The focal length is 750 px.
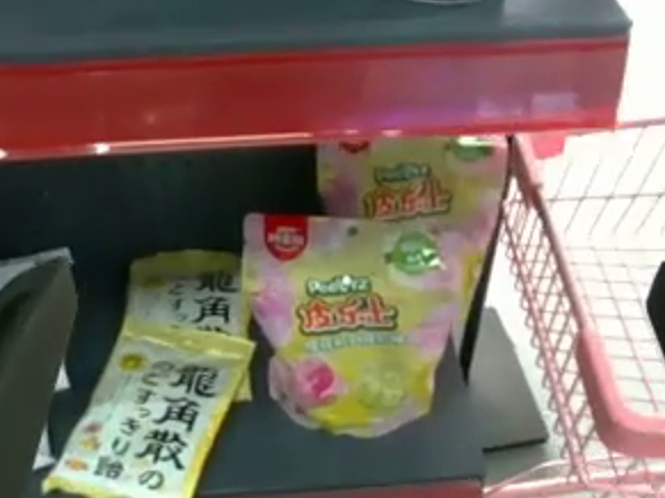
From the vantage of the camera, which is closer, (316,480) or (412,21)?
(412,21)

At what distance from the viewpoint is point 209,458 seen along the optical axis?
64.5 centimetres

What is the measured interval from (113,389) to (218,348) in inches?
4.07

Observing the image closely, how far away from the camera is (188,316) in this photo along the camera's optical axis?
2.412 ft

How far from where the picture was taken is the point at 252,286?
600 mm

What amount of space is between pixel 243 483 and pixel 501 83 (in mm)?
421

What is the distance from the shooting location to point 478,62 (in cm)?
34.4

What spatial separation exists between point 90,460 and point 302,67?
1.389 feet

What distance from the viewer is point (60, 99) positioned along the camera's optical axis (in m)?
0.332

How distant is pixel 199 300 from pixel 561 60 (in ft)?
1.593

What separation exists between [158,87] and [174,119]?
15mm

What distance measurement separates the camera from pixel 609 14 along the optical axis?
0.354m

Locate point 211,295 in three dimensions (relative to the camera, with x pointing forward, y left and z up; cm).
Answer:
(75.3, 12.2, -4.8)

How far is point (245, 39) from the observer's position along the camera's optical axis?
13.08 inches

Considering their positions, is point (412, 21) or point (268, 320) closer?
point (412, 21)

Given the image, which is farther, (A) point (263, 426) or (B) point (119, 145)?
(A) point (263, 426)

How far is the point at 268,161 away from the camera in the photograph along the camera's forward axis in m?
0.744

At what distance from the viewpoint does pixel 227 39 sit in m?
0.332

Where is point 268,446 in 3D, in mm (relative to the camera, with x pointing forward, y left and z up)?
(655, 57, -176)

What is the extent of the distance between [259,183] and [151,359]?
204mm

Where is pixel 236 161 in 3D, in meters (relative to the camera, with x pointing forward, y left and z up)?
(0.740, 0.094, 0.084)
